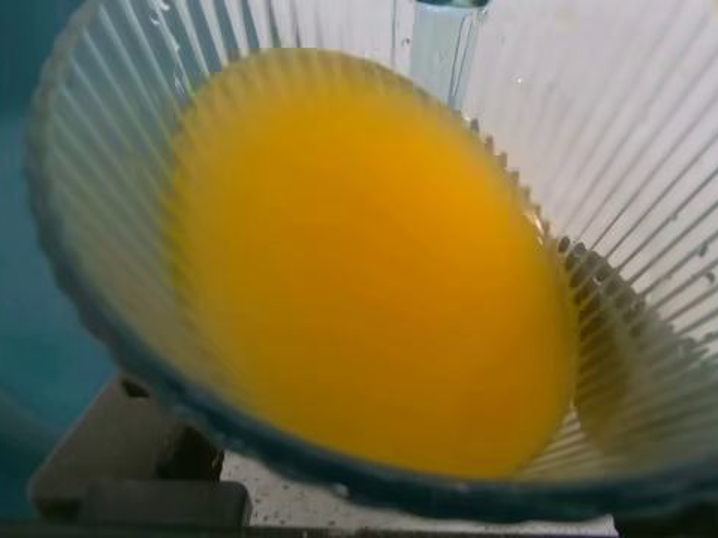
Compare the depth of pixel (x=32, y=50) and pixel (x=115, y=459); which is closer to the camera? Return JSON.
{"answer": "pixel (x=115, y=459)"}
Compare the depth of pixel (x=68, y=458) and pixel (x=3, y=368); which is closer to the camera? Return JSON.
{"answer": "pixel (x=68, y=458)"}
What's the distance to pixel (x=24, y=93) from the camera position? In centimeters, please. Round it. Return JSON.
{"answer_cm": 24}
Estimate the camera's range to pixel (x=38, y=342). In centimeters, please. Round it. Return JSON.
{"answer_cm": 22}
